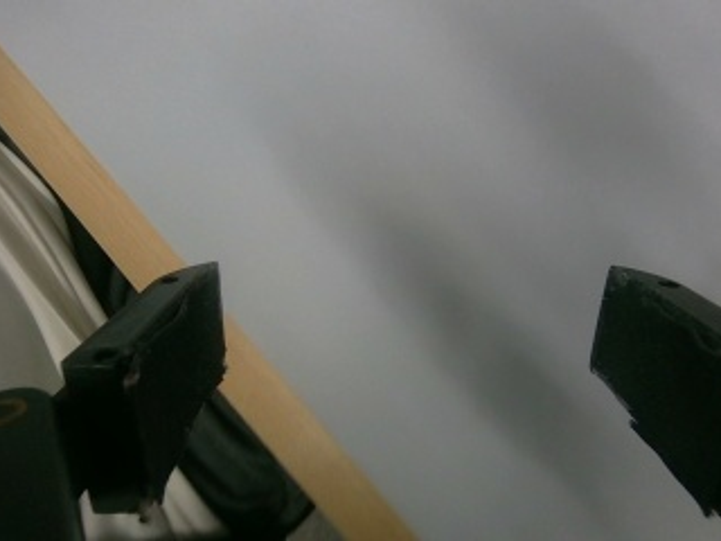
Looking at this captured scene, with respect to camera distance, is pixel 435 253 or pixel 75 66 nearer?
pixel 435 253

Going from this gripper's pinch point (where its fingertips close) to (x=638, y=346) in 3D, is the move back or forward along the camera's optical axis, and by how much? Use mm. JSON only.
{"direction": "back", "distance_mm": 33}

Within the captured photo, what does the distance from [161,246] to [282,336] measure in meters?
0.06

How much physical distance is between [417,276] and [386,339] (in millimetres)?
25

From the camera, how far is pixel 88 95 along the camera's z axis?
0.618ft

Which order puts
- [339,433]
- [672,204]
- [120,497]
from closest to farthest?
[120,497] < [672,204] < [339,433]

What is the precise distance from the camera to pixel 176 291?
74 mm

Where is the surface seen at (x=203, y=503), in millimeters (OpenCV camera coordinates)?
(-87, 130, 273)

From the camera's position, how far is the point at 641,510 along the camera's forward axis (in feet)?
0.52

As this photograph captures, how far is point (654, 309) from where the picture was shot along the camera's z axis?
0.249ft

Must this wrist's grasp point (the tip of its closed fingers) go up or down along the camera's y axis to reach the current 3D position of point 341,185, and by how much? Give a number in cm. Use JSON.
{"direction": "up", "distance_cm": 3.6}

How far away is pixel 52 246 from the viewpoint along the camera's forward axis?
239 mm

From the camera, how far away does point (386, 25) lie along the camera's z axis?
16.4 centimetres

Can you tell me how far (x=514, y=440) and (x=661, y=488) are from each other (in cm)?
4.7

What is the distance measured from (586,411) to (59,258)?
24.1 cm

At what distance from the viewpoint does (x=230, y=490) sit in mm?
276

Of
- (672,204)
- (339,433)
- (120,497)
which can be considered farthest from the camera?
(339,433)

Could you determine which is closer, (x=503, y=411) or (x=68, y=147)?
(x=503, y=411)

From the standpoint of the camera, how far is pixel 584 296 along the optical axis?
0.16 metres

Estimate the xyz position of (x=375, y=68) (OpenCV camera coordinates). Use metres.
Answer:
(0.005, -0.068, 0.165)

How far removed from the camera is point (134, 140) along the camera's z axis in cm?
18.6

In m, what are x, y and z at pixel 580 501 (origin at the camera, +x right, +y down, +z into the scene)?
(0.073, 0.076, 0.161)

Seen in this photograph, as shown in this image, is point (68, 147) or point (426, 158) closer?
point (426, 158)

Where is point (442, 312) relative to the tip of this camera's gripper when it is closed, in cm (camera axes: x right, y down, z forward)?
(1.9, 0.8, 5.4)

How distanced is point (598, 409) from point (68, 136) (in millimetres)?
218

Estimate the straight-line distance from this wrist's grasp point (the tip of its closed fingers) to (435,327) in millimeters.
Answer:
58

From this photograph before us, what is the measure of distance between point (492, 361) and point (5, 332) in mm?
221
